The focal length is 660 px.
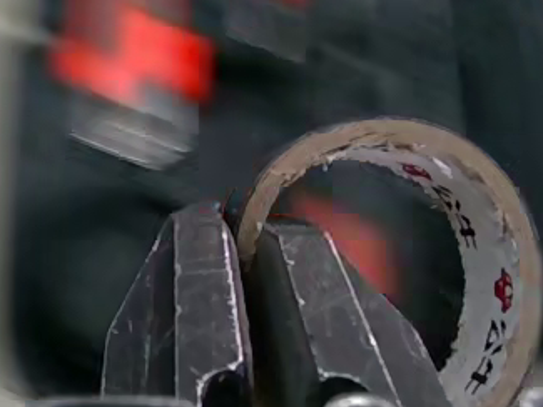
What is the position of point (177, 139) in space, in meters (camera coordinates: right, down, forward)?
(-0.024, -0.017, 0.168)

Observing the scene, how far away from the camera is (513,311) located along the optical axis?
107 mm

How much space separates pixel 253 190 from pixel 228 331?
0.101ft

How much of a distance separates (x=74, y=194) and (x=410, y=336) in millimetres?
111

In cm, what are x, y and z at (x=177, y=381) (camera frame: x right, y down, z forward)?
(-0.9, 1.6, 6.0)

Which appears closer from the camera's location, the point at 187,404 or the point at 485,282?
the point at 187,404

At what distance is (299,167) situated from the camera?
96 millimetres

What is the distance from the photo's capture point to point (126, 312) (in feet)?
0.245

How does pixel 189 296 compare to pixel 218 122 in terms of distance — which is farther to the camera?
pixel 218 122

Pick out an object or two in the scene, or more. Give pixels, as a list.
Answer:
- small black tape roll (451, 254)

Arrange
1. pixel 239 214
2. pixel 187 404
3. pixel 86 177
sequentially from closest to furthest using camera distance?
pixel 187 404 < pixel 239 214 < pixel 86 177

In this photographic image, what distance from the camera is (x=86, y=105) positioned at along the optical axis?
0.168 meters

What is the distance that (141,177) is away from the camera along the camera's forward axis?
0.538ft

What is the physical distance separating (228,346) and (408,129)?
5.0 cm

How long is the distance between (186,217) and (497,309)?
0.181ft

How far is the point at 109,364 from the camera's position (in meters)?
0.069

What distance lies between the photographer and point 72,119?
167 millimetres

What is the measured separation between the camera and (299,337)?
6.8 centimetres
